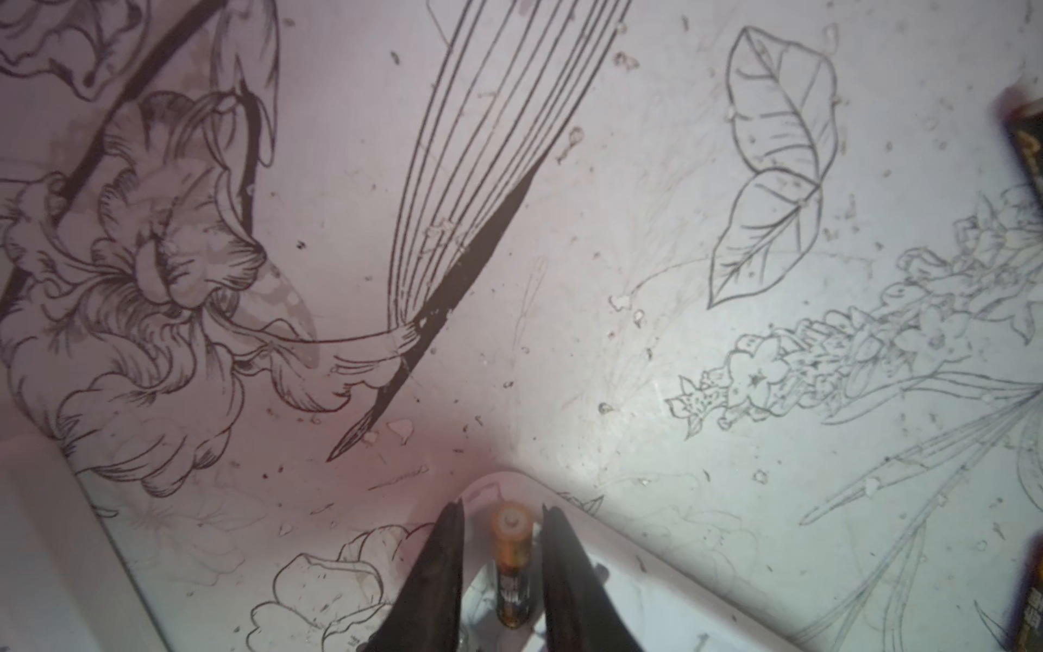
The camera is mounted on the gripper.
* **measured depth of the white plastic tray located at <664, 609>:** 10 cm
